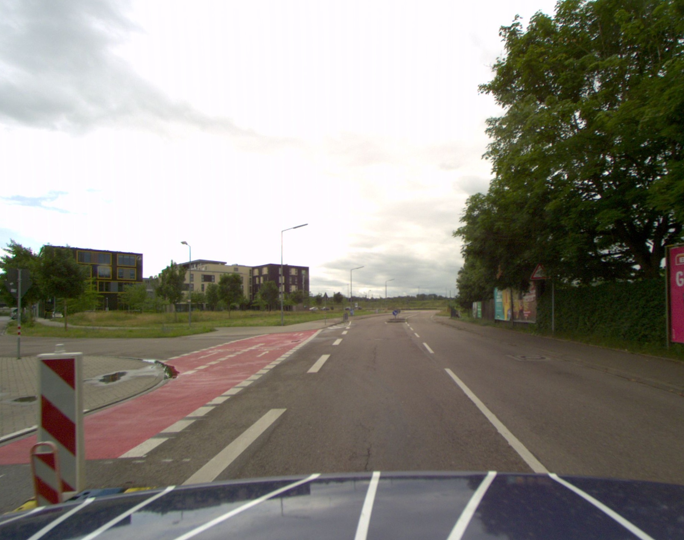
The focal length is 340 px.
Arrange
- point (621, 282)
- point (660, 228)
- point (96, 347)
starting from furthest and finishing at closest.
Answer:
point (96, 347) > point (621, 282) > point (660, 228)

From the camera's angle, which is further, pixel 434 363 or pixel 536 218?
pixel 536 218

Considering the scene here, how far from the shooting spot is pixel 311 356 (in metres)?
11.9

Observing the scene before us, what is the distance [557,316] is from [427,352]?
280 inches

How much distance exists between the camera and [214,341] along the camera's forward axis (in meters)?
19.3

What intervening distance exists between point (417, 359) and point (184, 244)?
2608 centimetres

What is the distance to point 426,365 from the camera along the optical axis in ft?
30.0

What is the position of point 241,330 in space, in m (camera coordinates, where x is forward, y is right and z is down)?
(26.95, -7.50, 4.75)

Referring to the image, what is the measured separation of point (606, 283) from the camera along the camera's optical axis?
1386cm

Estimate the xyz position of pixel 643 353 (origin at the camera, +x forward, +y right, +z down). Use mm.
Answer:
(8923, 8818, 2425)

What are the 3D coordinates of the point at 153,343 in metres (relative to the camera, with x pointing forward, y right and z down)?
(19.13, -9.91, 3.96)

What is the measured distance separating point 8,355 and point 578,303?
23.6m

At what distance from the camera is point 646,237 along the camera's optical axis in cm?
1191

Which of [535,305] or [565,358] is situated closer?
[565,358]

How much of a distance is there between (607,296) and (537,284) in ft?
18.0

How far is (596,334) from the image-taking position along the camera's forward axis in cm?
1141

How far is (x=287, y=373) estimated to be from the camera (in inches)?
355

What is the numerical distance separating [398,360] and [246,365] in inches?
186

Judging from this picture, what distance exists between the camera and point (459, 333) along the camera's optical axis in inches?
828

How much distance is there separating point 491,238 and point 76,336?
2584 cm

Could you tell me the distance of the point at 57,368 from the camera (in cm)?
1166

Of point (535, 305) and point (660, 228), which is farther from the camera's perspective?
point (535, 305)

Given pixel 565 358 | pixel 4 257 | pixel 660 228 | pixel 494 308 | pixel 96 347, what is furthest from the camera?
pixel 4 257
